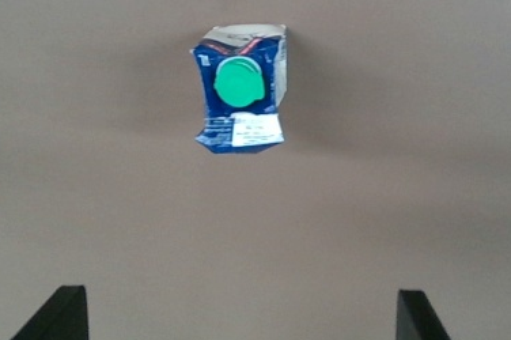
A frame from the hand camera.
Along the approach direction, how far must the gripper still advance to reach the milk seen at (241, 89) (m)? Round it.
That'd be 0.19 m.
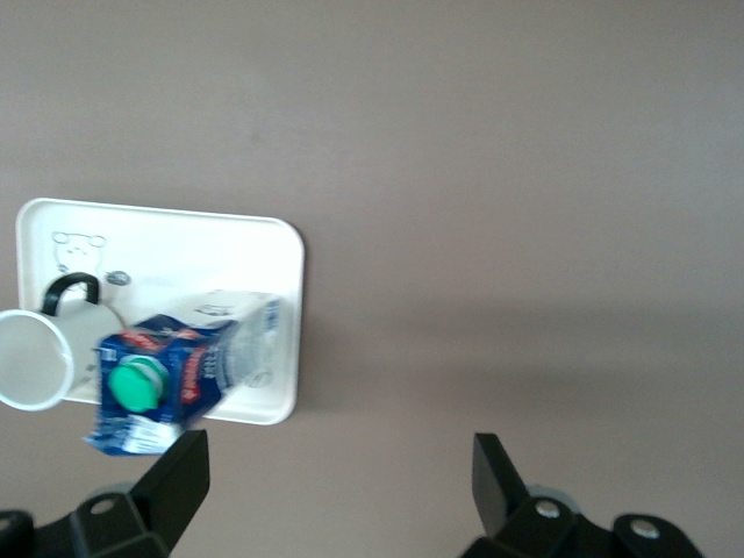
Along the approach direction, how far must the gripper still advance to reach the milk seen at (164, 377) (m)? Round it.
That'd be 0.12 m.
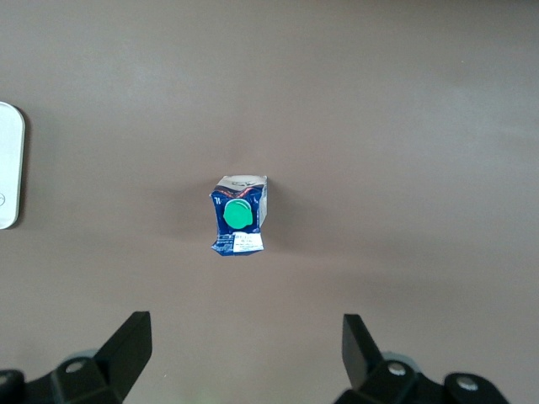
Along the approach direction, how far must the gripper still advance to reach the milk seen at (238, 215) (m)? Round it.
That'd be 0.20 m.
